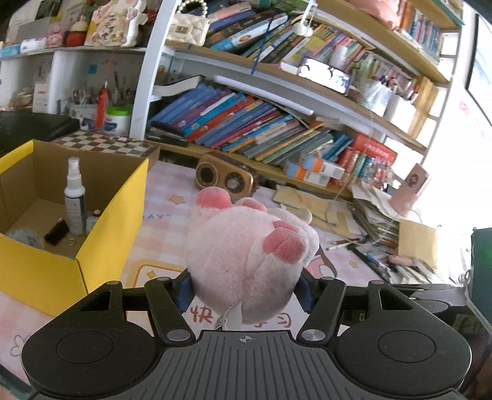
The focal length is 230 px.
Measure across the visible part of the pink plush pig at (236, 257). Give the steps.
True size: about 6.1 cm
Edges: (186, 240), (298, 279)
Apparent size = sqrt((298 - 186)^2 + (279 - 240)^2) = 119 px
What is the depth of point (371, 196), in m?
0.62
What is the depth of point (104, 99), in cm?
50.3
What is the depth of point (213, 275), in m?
0.11
